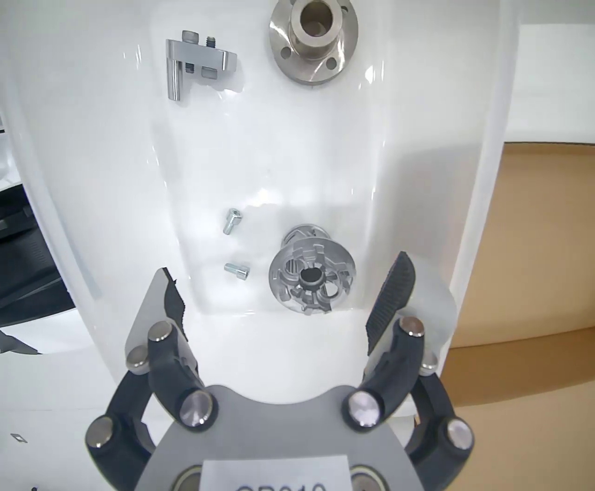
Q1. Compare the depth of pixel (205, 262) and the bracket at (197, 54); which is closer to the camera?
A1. It's the bracket at (197, 54).

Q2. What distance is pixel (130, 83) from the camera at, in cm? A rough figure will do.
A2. Approximately 15 cm.

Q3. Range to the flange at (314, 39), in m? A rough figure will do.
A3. Close to 0.12 m.

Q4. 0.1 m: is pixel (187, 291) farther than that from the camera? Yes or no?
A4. Yes

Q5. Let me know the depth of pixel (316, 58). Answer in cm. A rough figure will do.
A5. About 14 cm.

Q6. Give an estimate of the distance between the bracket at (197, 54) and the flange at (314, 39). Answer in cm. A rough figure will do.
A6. Looks like 7 cm.

